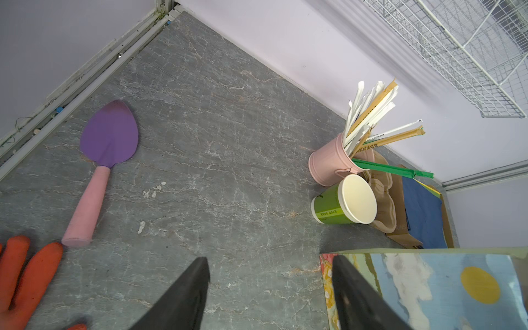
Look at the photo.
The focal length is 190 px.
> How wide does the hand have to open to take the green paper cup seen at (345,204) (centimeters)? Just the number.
8.1
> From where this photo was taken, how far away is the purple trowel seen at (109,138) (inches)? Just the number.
11.7
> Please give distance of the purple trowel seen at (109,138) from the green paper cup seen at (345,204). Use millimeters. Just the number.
408
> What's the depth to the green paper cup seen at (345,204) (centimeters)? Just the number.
33.1
